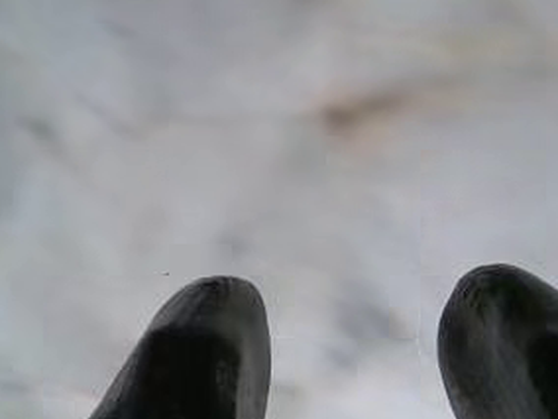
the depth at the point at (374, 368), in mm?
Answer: 829 millimeters
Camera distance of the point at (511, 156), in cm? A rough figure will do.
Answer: 77 centimeters
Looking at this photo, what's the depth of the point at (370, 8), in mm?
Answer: 884 millimeters
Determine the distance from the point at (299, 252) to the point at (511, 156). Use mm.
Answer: 267 millimeters
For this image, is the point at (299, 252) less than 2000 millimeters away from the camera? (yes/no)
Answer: yes
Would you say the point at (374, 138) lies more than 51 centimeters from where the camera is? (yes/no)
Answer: yes
